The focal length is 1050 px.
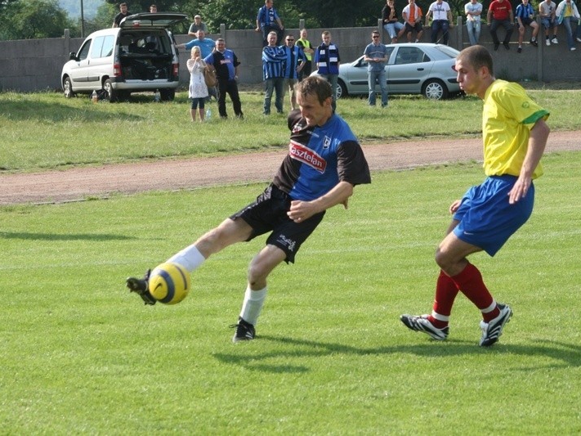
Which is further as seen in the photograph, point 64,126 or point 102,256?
point 64,126

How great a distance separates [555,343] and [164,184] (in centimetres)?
1095

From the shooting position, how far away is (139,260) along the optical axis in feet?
32.9

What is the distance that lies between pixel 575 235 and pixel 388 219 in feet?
8.73

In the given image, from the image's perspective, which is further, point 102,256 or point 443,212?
point 443,212

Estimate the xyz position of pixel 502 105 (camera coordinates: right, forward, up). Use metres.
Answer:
(1.26, 6.23, 0.67)

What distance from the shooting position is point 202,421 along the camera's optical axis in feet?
16.9

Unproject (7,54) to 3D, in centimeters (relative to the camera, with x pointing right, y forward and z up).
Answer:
(-926, 3444, 535)

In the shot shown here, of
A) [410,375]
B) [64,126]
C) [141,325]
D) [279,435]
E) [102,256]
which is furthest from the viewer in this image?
[64,126]

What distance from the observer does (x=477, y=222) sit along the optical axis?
20.7 feet

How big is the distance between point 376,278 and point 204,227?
4134mm

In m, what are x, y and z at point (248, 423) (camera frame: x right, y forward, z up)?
(-0.21, 5.13, -1.00)

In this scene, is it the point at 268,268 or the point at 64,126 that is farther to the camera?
the point at 64,126

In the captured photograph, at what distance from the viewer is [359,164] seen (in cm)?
656

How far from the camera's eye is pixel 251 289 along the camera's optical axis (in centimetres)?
680

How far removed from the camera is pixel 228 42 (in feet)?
112

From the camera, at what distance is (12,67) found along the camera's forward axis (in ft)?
113

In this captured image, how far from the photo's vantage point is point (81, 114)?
1030 inches

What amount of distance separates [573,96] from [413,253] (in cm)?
2045

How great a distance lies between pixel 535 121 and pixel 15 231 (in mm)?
8144

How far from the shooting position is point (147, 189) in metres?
16.4

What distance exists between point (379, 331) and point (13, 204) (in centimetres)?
927

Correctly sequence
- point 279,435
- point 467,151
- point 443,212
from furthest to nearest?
point 467,151 → point 443,212 → point 279,435
